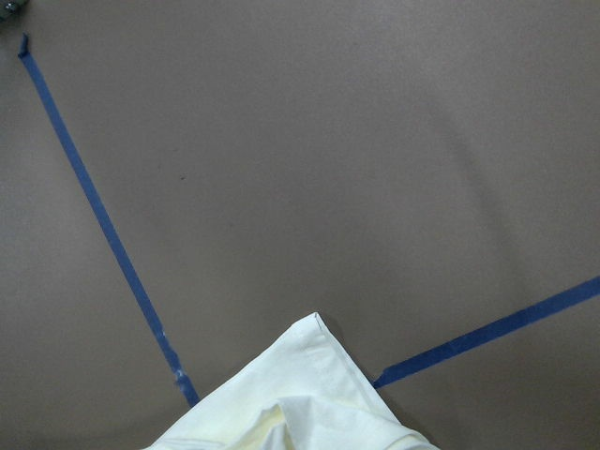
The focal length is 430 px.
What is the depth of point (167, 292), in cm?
32.0
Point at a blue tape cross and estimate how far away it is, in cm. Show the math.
Location: (182, 380)
Edge pixels: (21, 43), (193, 405)
Span in pixels = √((193 − 21)² + (405 − 43)²) = 401 px
True span ≈ 31.2 cm
Depth = focal length × true span / span in pixels = 430 × 31.2 / 401 = 33.5 cm
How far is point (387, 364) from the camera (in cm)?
28.1
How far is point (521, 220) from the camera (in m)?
0.26
